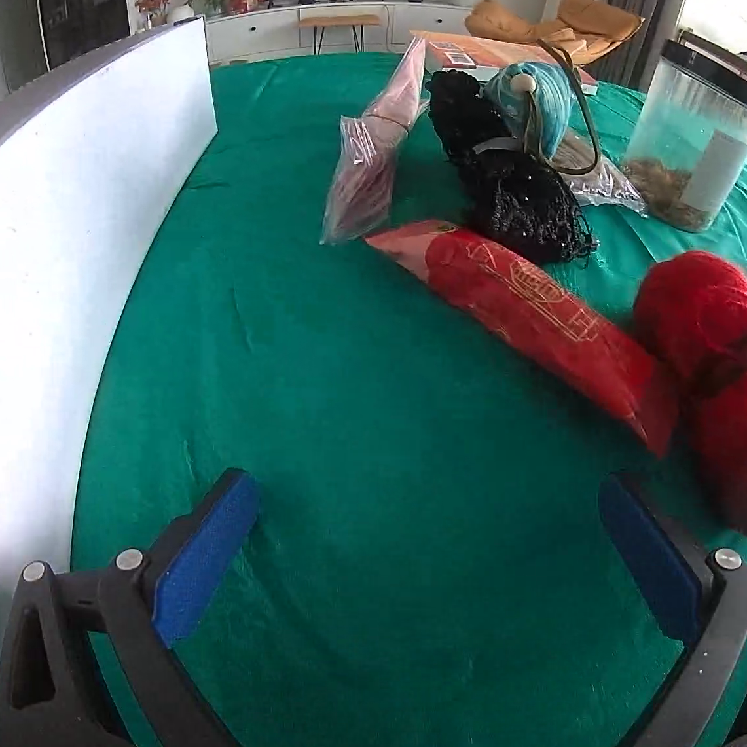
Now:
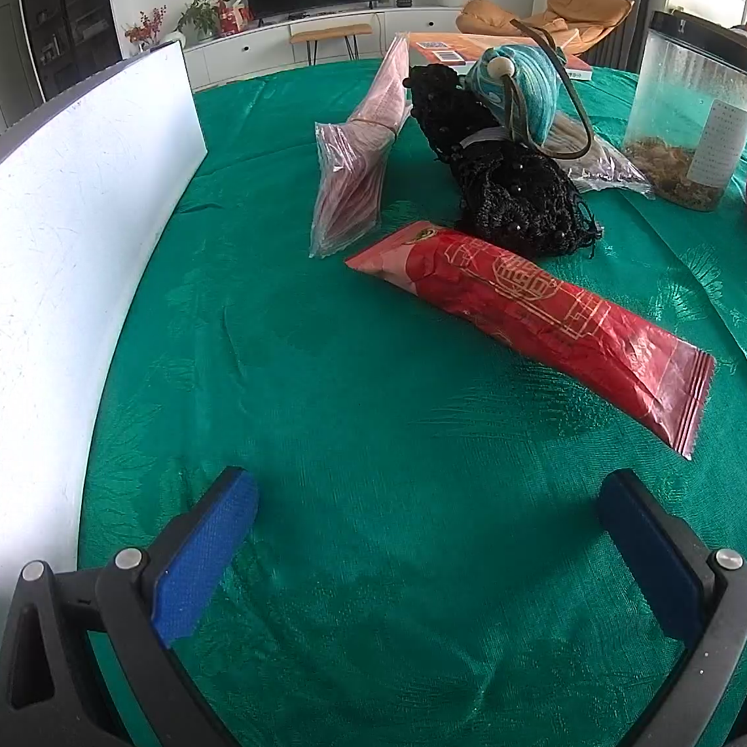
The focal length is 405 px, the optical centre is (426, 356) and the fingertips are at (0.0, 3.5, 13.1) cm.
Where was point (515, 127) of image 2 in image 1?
[528, 140]
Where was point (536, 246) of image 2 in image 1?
[538, 252]
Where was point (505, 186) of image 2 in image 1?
[513, 195]
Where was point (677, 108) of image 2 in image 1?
[679, 133]
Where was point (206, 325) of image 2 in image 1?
[214, 303]
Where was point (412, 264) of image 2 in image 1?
[432, 254]
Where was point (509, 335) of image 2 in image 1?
[510, 331]
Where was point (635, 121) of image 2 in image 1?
[637, 141]
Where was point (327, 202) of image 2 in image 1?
[342, 193]
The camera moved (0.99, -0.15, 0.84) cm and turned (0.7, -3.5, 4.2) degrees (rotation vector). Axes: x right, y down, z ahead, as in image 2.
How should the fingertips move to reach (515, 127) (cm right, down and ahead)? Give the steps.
In image 1: (528, 140)
Lens distortion: noticeable, but triangulation still works here
Corrected for the turn = (528, 140) rotated by (-0.7, 3.5, -4.2) degrees = (538, 135)
Disparity in x = 538 − 515 = 23 px
Pixels from centre = 538 − 426 = 112 px
Depth = (focal length × move right − pixels from centre × move ahead) / disparity = (405 × 0.99 − 112 × 0.84) / 23 = (400.95 − 94.08) / 23 = 306.87 / 23 = 13.3 cm
Right of the camera ≈ 3.4 cm
Down from the camera ≈ -8.7 cm
From the fingertips = (right, down, depth) − fingertips = (3.4, -8.7, 13.3) − (0.0, 3.5, 13.1) = (3.4, -12.2, 0.2) cm
Would closing now pinch that exact spot? no
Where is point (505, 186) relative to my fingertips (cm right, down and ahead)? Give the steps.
In image 1: (513, 195)
Lens distortion: small
Corrected for the turn = (513, 195) rotated by (-0.7, 3.5, -4.2) degrees = (527, 192)
Disparity in x = 527 − 505 = 22 px
Pixels from centre = 527 − 426 = 101 px
Depth = (focal length × move right − pixels from centre × move ahead) / disparity = (405 × 0.99 − 101 × 0.84) / 22 = (400.95 − 84.84) / 22 = 316.11 / 22 = 14.4 cm
Right of the camera ≈ 3.0 cm
Down from the camera ≈ -6.5 cm
From the fingertips = (right, down, depth) − fingertips = (3.0, -6.5, 14.4) − (0.0, 3.5, 13.1) = (3.0, -10.0, 1.3) cm
Would closing now pinch that exact spot? no
